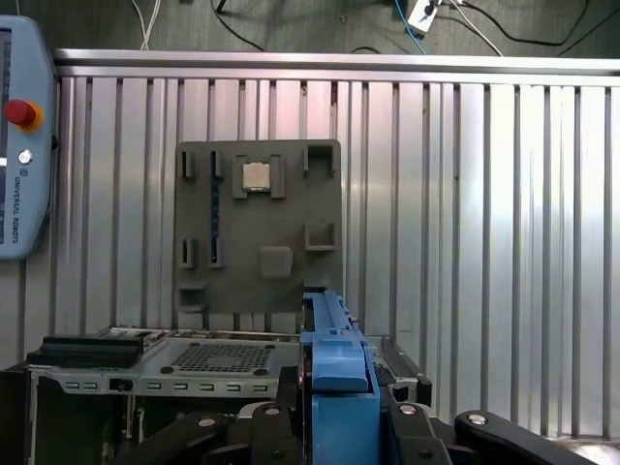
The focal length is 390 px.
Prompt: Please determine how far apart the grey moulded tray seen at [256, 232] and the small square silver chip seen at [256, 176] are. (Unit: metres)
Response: About 0.070 meters

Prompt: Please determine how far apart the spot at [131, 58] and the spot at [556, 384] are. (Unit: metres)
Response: About 0.694 meters

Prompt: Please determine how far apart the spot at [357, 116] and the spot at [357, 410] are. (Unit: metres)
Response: About 0.436 meters

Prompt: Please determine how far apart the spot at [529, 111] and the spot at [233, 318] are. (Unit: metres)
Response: About 0.469 meters

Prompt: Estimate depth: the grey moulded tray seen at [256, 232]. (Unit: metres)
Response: About 0.484 meters

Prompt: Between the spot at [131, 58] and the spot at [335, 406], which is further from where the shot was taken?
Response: The spot at [131, 58]

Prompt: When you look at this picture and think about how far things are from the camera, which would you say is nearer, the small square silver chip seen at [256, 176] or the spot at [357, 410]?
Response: The spot at [357, 410]

